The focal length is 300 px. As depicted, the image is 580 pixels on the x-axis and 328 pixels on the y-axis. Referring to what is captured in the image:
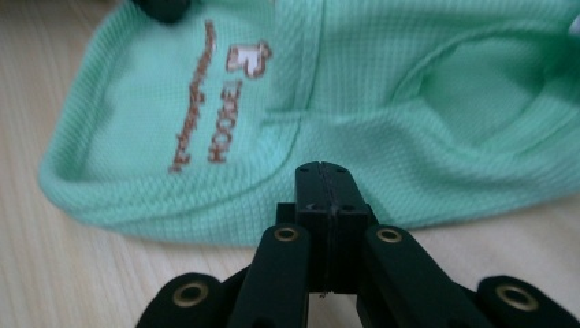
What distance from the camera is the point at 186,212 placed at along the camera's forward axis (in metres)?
0.097

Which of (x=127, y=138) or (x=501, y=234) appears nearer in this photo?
(x=501, y=234)

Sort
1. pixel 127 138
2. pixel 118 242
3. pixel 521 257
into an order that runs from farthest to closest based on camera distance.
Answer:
pixel 127 138 → pixel 118 242 → pixel 521 257

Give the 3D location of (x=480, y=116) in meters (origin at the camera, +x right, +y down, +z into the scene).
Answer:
(0.080, -0.020, 0.124)

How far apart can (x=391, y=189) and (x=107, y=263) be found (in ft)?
0.365

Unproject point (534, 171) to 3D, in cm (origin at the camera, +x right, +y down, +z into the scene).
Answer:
(7.2, 0.2, 8.7)

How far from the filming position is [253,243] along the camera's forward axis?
0.096 metres

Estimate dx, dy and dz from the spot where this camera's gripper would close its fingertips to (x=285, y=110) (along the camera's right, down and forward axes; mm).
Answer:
(-10, -25, -8)

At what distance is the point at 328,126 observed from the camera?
0.099m

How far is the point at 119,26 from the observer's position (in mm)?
168

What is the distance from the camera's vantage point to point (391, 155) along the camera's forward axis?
0.311 ft

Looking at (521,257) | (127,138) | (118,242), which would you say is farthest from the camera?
(127,138)

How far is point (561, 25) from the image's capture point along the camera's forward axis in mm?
115

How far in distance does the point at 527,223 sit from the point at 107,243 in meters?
0.158

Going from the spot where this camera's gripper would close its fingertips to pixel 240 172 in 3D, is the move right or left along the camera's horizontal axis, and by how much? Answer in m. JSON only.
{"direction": "left", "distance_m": 0.026}

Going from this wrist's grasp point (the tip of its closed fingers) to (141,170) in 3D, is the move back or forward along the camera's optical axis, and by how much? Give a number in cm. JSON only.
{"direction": "forward", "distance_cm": 2.0}

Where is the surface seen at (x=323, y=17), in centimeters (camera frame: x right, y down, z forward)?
(1.2, -5.2, 10.5)

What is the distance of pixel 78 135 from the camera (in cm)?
14.0

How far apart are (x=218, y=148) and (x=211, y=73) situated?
0.045m

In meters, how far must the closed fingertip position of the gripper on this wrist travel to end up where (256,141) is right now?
0.032

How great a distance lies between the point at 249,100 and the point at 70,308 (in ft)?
0.360

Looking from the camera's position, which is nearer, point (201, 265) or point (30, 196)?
point (201, 265)

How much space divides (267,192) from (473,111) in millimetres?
96

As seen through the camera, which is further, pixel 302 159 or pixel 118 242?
pixel 118 242

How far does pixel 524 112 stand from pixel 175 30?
176 mm

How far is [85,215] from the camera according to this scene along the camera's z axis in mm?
118

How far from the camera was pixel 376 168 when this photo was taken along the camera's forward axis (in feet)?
0.313
